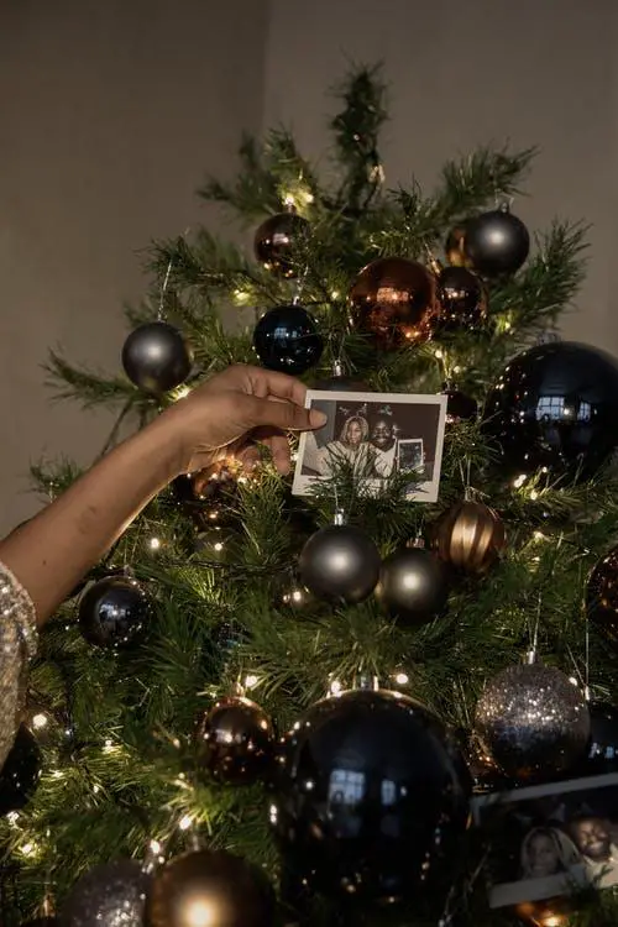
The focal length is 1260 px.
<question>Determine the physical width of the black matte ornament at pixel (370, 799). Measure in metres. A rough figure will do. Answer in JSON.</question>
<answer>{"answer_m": 0.13}</answer>
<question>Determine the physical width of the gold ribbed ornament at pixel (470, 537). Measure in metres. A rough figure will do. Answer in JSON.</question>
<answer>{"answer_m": 0.06}</answer>
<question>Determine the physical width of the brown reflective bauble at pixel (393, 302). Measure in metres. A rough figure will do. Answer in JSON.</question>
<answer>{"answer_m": 0.07}</answer>
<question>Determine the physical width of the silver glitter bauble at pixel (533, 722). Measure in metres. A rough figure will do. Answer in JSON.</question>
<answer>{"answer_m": 0.08}</answer>
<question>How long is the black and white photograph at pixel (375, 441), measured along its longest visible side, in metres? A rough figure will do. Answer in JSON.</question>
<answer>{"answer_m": 0.12}</answer>
